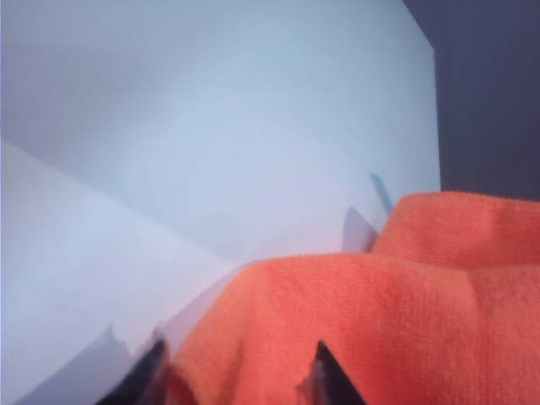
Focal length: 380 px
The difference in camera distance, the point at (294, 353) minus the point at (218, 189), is -3 cm.
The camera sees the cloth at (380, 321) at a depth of 15 cm.
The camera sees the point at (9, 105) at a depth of 12 cm.
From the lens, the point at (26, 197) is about 12 cm away.
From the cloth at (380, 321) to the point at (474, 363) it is 3 cm.
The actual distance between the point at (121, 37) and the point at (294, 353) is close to 15 cm.
